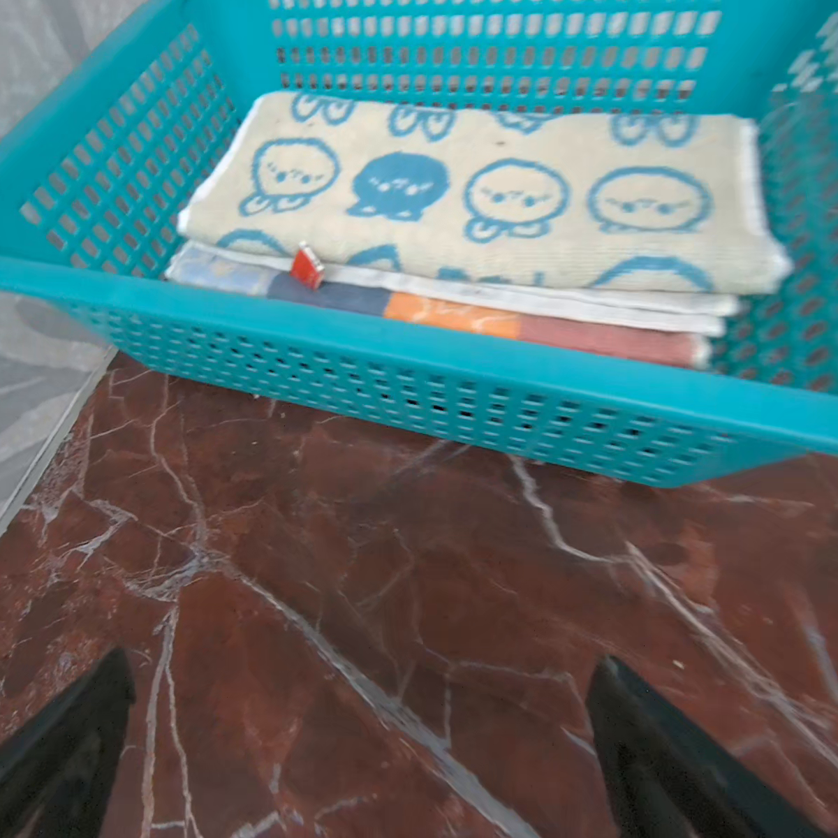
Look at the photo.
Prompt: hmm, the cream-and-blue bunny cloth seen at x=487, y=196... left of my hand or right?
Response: Right.

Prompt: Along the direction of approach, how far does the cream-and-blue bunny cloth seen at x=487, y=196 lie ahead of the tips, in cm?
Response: 19.8 cm.

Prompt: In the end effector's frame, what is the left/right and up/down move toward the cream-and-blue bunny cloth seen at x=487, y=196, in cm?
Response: Right 6.9 cm and up 7.4 cm.

